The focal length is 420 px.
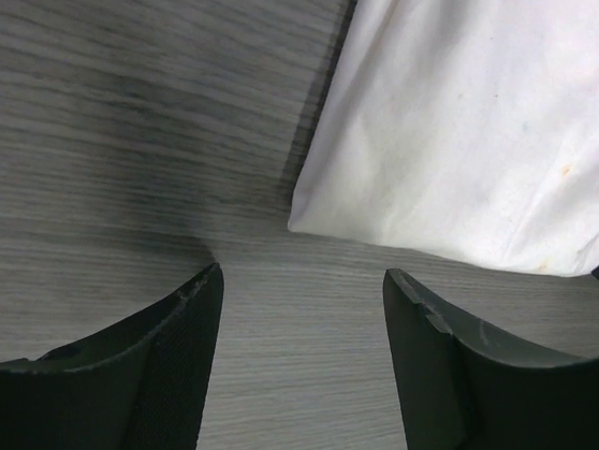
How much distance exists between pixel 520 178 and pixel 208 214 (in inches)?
4.84

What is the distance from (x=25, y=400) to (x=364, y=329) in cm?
16.7

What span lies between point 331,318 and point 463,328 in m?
0.10

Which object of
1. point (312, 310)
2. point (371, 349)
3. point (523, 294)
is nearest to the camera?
point (312, 310)

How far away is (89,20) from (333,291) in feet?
0.42

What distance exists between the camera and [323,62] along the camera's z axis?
137 millimetres

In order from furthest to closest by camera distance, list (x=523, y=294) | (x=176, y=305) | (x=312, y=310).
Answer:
(x=523, y=294) > (x=312, y=310) > (x=176, y=305)

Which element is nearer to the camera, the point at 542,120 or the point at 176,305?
the point at 176,305

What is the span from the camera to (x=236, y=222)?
0.15m

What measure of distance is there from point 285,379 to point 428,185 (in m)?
0.11

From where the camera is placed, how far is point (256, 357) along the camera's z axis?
0.18m

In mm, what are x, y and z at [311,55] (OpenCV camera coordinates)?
(4, -54, 135)

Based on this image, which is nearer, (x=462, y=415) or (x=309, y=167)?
(x=462, y=415)

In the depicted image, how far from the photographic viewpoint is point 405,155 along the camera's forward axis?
142 mm

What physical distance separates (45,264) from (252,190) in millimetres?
67

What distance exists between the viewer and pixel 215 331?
137mm

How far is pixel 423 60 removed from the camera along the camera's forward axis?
0.435ft

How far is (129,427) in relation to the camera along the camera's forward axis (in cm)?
7.0

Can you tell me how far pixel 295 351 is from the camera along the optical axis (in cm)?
18.7

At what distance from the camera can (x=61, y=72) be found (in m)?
0.11

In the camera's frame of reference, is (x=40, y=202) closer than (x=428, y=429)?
No

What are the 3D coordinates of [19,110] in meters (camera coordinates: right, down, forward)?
(-0.072, -0.029, 0.110)

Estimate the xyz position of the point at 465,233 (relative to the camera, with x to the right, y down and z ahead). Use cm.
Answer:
(6.6, 0.3, 16.6)
